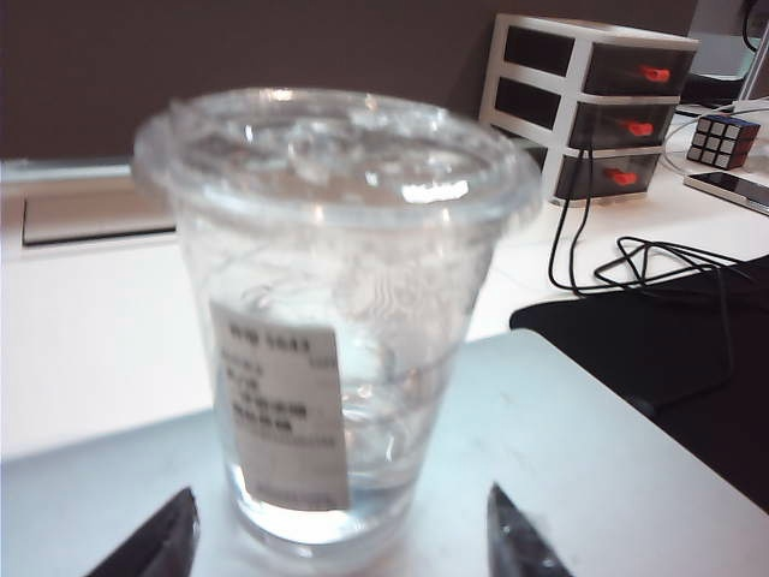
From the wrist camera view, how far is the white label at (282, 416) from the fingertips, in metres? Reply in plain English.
Distance is 0.046 metres.
